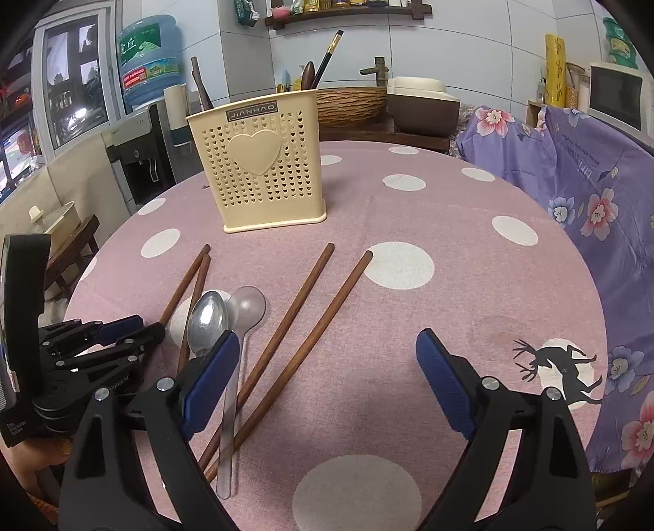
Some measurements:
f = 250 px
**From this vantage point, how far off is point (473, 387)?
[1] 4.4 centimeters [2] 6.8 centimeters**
2

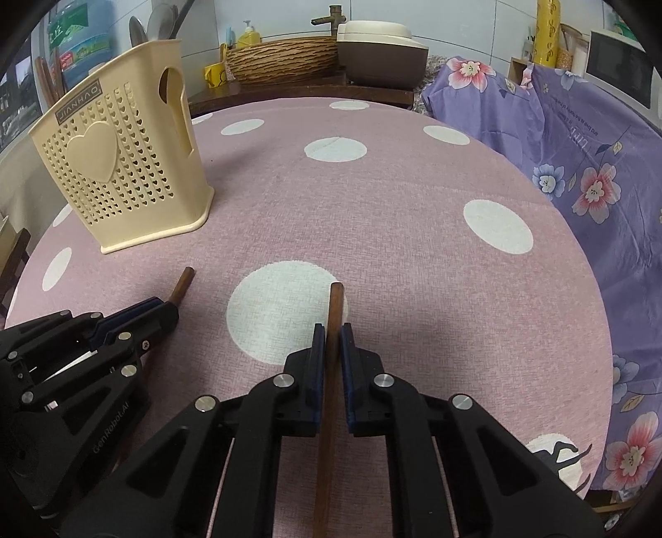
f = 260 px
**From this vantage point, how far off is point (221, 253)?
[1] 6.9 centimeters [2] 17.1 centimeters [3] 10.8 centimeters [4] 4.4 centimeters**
2

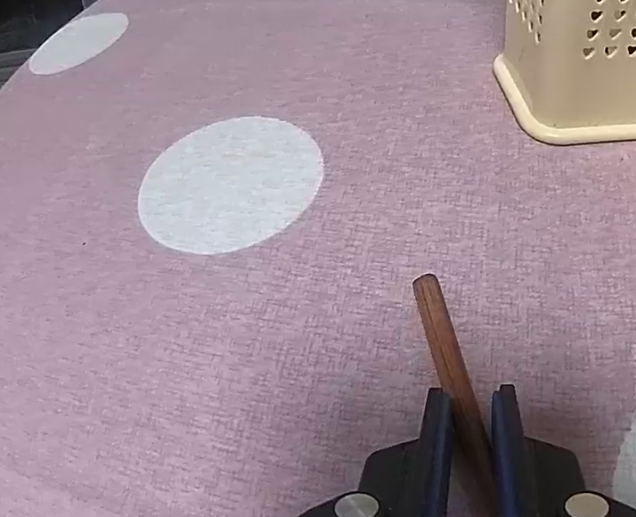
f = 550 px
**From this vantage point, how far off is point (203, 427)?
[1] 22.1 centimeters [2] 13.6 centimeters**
2

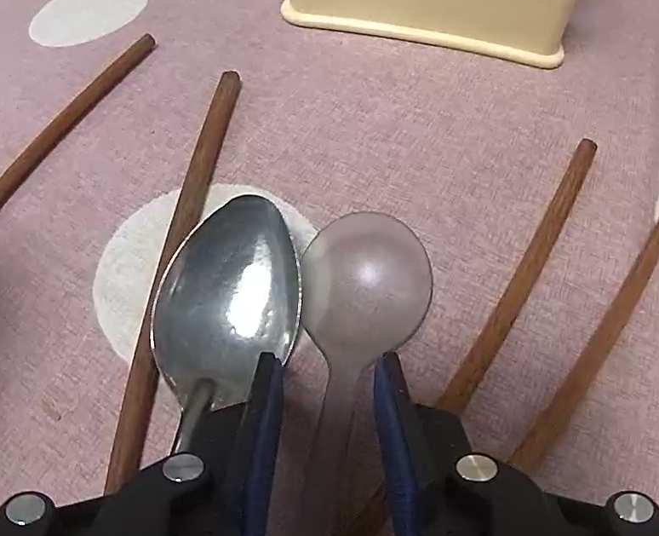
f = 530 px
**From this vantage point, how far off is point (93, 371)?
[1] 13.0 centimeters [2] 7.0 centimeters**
1

